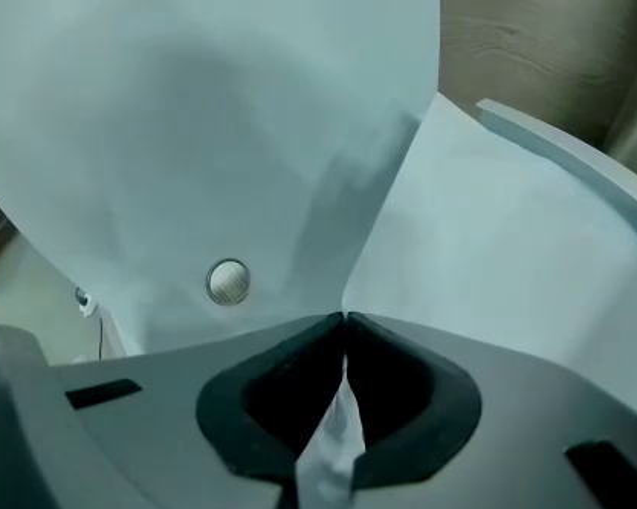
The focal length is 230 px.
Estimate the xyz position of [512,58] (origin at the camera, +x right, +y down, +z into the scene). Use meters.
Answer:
(0.232, -0.225, 0.153)

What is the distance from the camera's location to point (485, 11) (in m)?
0.13

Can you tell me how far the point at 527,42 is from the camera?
12.6 centimetres

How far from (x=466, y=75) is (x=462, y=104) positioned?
0.04 meters

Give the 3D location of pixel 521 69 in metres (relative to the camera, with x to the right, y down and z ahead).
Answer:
(0.246, -0.213, 0.156)

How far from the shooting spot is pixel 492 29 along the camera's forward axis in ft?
0.47

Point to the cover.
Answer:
(197, 48)

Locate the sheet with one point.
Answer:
(517, 262)

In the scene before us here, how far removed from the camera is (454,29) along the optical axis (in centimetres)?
17.0

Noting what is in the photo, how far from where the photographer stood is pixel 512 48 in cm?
14.4

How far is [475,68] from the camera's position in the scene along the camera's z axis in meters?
0.19

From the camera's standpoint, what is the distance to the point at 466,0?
5.17 inches

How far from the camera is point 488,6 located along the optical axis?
4.84 inches
